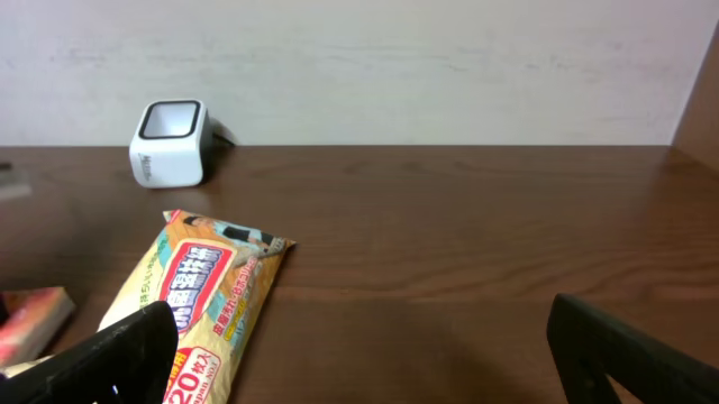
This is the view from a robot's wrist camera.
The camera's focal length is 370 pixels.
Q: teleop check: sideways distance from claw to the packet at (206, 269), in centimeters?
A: Left: 11.3cm.
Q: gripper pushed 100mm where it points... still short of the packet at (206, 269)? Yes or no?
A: Yes.
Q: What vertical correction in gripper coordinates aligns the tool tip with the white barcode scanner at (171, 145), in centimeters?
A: Down: 5.6cm.
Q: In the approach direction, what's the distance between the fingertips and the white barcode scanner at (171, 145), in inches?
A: About 14.7in.
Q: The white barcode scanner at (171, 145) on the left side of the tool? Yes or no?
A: Yes.
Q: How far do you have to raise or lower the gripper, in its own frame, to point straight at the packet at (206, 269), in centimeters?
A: Down: 8.9cm.
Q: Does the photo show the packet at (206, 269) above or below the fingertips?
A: Above.
